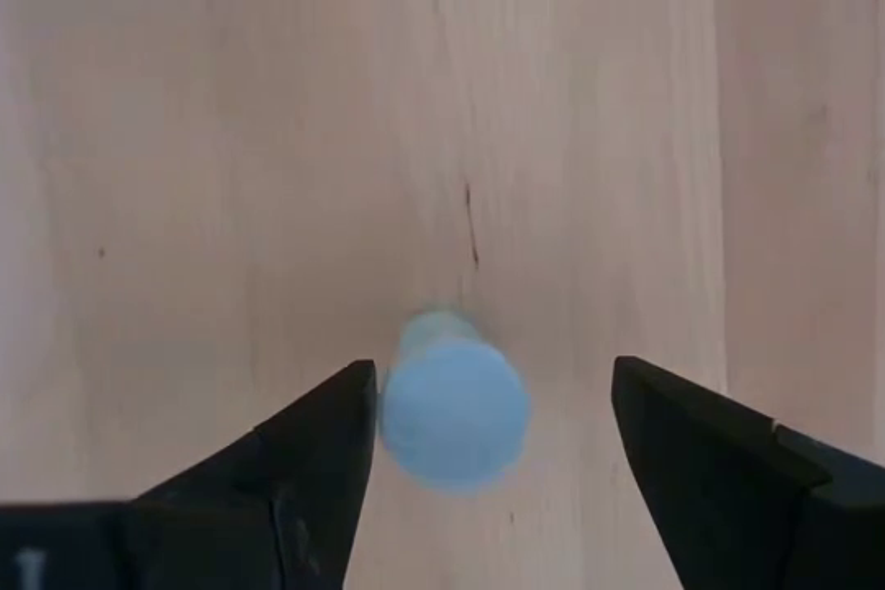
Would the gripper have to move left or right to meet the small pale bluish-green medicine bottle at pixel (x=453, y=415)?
Left.
